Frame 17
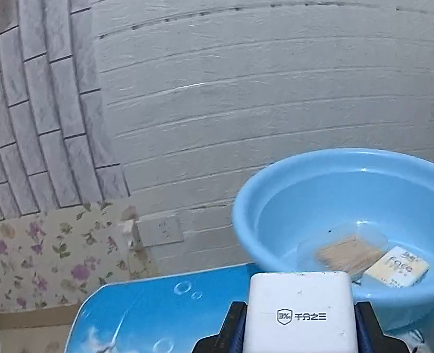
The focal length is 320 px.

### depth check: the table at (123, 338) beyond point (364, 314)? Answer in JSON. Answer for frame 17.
{"estimate": true}

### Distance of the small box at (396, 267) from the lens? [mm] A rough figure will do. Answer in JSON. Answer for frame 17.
{"estimate_mm": 272}

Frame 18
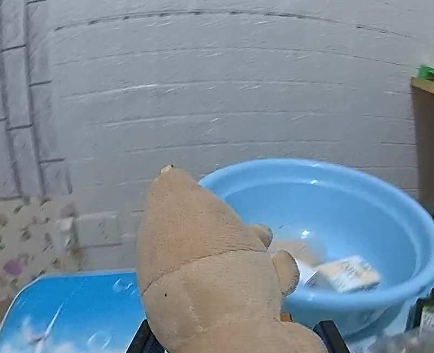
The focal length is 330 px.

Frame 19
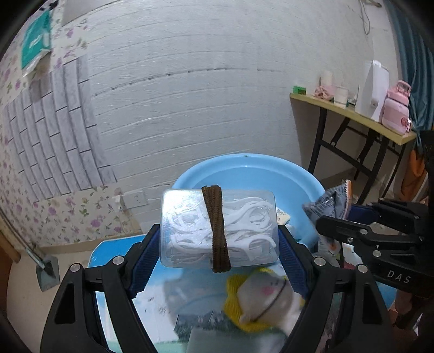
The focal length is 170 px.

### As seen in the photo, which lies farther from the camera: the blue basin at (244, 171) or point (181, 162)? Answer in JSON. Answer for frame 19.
{"estimate": "point (181, 162)"}

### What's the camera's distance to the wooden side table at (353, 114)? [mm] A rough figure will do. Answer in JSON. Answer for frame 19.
{"estimate_mm": 404}

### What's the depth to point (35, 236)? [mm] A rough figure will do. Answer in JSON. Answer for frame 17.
{"estimate_mm": 852}

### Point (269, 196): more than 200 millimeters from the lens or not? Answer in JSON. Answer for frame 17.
{"estimate": true}

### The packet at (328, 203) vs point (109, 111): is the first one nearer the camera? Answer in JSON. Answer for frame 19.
{"estimate": true}

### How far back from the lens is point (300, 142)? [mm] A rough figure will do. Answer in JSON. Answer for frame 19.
{"estimate_mm": 880}

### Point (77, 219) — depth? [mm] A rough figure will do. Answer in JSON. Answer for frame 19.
{"estimate_mm": 669}

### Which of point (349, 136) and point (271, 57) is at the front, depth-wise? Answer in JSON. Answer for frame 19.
{"estimate": "point (271, 57)"}

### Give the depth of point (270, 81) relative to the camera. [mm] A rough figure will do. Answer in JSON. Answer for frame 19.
{"estimate_mm": 626}

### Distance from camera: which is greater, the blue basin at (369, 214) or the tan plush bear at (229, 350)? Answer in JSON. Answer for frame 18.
{"estimate": "blue basin"}

